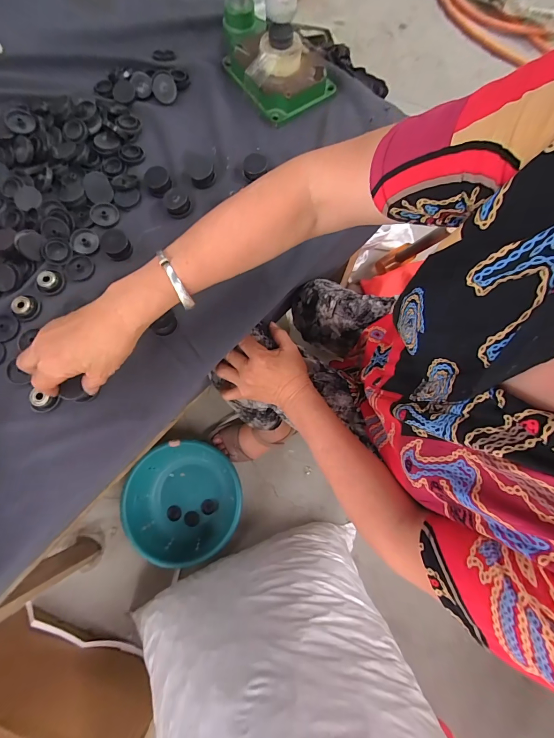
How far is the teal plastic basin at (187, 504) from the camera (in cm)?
77.3
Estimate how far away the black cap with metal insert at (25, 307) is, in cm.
39.5
